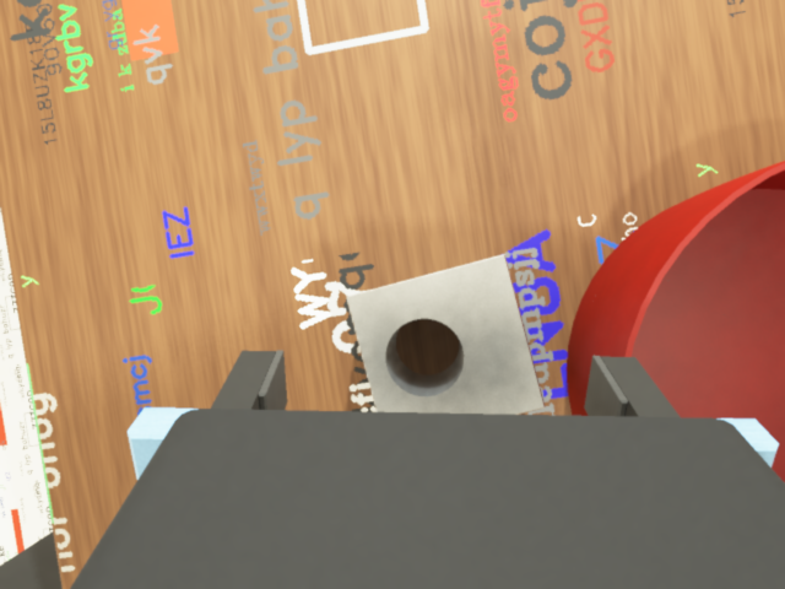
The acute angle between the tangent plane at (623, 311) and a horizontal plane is 90 deg.
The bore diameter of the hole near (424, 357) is 3.1 cm.
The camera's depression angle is 85 deg.
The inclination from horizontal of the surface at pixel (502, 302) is 0 deg.
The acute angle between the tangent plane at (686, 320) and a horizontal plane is 0 deg.
